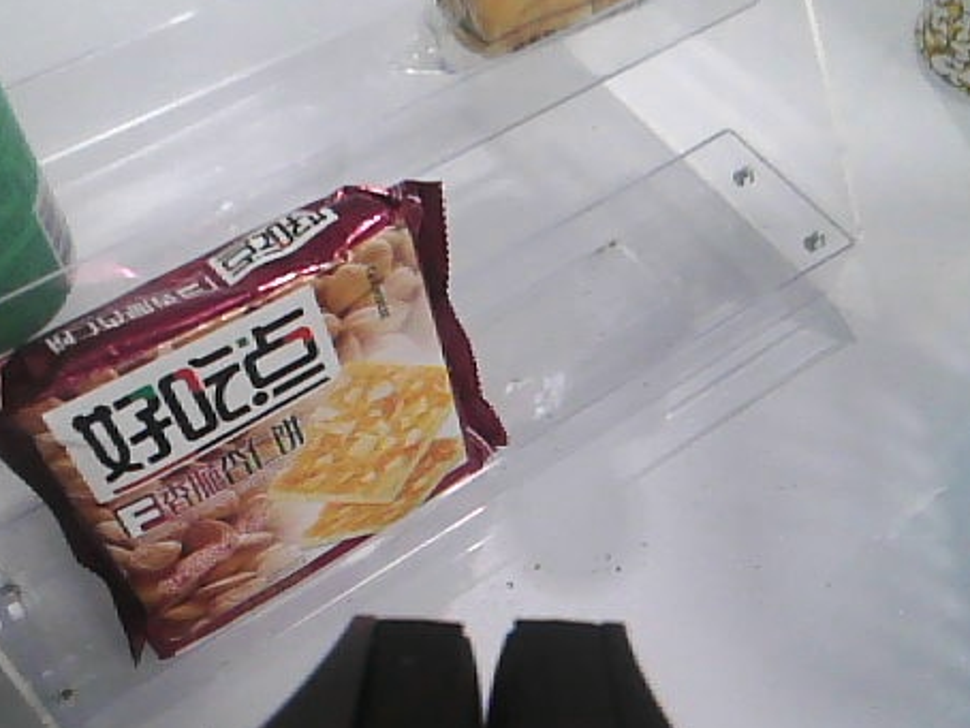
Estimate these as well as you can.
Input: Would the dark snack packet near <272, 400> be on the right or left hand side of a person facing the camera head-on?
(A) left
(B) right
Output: B
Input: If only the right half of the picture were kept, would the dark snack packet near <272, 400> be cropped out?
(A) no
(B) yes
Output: B
